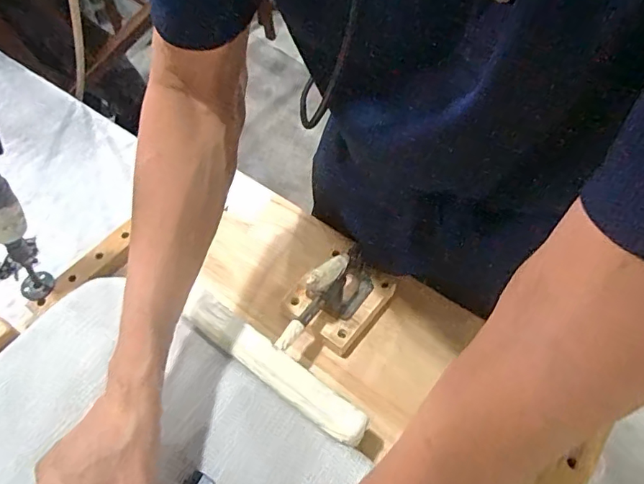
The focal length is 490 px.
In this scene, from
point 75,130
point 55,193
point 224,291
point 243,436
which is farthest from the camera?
point 75,130

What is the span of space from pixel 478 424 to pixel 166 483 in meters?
0.270

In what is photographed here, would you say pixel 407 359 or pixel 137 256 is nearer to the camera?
pixel 137 256

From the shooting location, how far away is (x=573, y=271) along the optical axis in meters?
0.197

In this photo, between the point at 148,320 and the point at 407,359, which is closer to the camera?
the point at 148,320

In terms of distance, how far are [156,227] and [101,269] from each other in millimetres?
241

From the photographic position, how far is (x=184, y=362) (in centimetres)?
43.9

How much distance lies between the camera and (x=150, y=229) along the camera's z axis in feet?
1.169

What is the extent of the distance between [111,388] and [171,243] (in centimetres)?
11.2

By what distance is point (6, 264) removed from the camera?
1.939 ft

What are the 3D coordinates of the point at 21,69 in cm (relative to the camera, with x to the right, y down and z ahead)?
(-51.4, -29.4, 82.4)

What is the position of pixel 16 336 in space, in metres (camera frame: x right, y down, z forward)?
(-0.305, 0.094, 0.477)

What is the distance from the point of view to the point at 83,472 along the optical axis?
31.1cm

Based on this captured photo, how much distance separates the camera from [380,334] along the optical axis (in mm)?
530

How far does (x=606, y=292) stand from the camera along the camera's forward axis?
0.591 ft

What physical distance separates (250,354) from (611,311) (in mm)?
322

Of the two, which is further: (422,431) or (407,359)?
(407,359)

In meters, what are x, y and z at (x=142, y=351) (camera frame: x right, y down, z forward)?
(-0.128, 0.078, 0.345)

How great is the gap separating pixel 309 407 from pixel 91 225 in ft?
1.306

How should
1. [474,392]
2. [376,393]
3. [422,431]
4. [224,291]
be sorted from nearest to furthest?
[474,392]
[422,431]
[376,393]
[224,291]

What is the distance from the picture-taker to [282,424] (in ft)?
1.349

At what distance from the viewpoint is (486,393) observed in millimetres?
220

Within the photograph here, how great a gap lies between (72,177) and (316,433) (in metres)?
0.503
